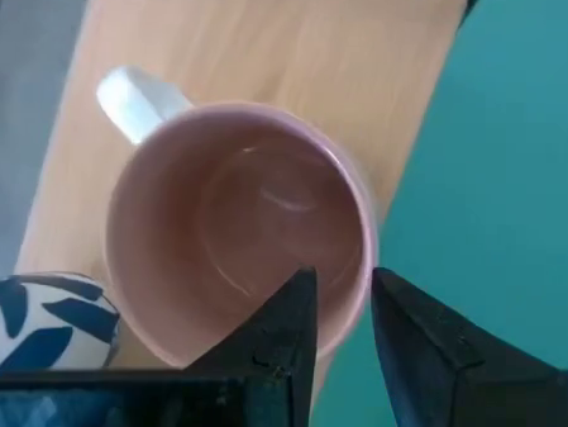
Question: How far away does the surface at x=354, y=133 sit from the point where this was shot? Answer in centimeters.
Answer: 21.0

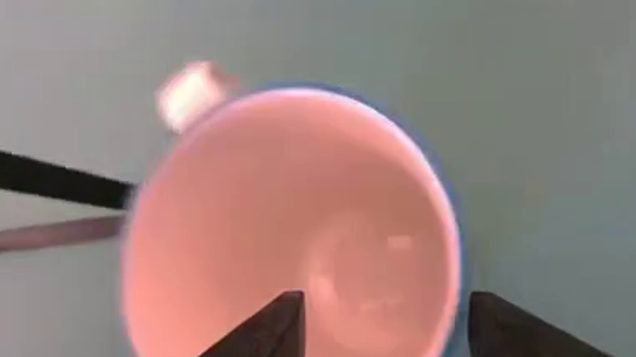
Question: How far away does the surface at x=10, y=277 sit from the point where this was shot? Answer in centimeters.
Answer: 28.2

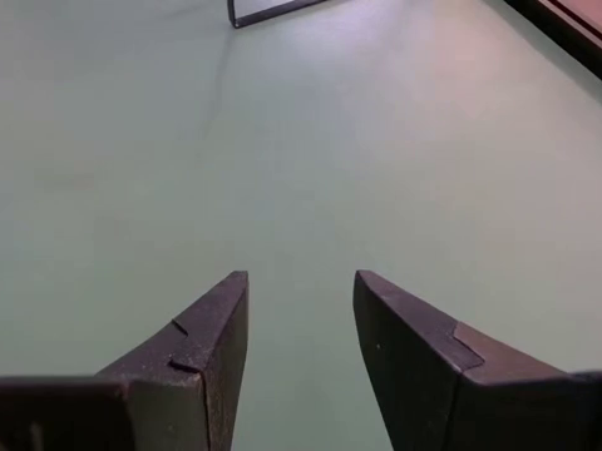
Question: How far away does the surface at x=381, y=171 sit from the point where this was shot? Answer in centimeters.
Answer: 26.3

